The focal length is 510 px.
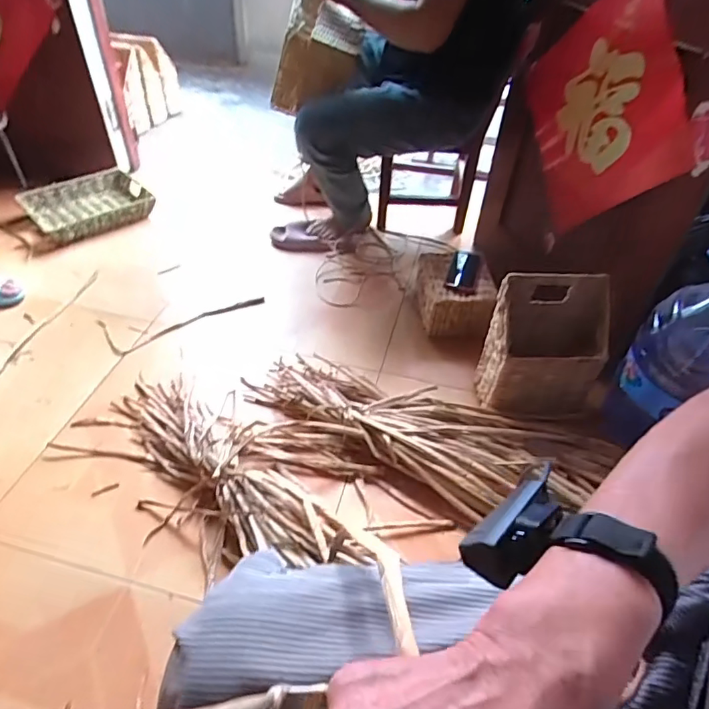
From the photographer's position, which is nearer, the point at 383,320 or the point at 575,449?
the point at 575,449

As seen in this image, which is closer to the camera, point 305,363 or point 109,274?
point 305,363

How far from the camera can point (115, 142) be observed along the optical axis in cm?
176.0

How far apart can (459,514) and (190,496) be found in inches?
19.57

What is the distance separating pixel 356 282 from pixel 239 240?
43.8 centimetres

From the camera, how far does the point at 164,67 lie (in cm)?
217.3

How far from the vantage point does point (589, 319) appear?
1083 millimetres

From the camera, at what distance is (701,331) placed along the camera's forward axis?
2.915 feet

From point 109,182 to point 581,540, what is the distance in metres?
1.847

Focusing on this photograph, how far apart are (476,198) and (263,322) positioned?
1.113 metres

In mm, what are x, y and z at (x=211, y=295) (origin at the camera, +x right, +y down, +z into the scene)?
(-392, -160, 1407)

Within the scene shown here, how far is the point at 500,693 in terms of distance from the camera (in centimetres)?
21.3

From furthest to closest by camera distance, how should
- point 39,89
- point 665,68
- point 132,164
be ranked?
1. point 132,164
2. point 39,89
3. point 665,68

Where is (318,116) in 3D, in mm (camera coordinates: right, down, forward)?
(-85, -561, 1223)

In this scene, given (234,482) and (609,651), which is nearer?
(609,651)

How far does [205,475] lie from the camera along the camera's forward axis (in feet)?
3.037

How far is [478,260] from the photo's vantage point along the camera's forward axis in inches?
51.55

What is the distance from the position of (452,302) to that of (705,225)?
20.52 inches

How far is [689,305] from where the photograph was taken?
899 mm

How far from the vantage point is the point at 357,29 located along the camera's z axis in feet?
4.193

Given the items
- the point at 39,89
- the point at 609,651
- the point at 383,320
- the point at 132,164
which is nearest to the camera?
the point at 609,651

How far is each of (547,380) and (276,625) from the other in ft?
2.750

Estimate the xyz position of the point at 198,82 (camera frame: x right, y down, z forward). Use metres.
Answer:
(-0.757, -1.322, 2.530)
